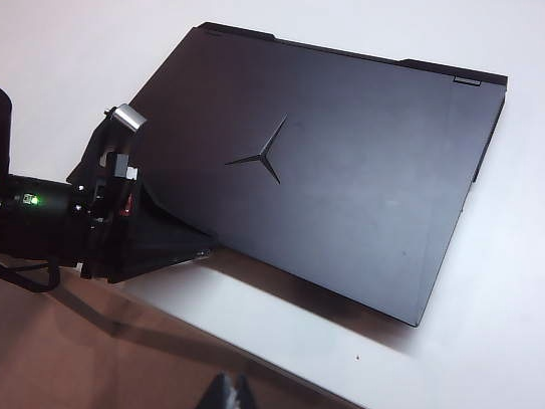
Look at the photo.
* **the spot at (x=113, y=160) vs the spot at (x=249, y=239) nearer:** the spot at (x=113, y=160)
* **camera depth of the spot at (x=404, y=223):** 0.36 metres
* **the lid at (x=325, y=171)/the spot at (x=329, y=33) farther from lens:** the spot at (x=329, y=33)
* **the spot at (x=350, y=359) observed depth:** 0.34 metres
* **the spot at (x=245, y=60) camera depth:** 0.51 metres
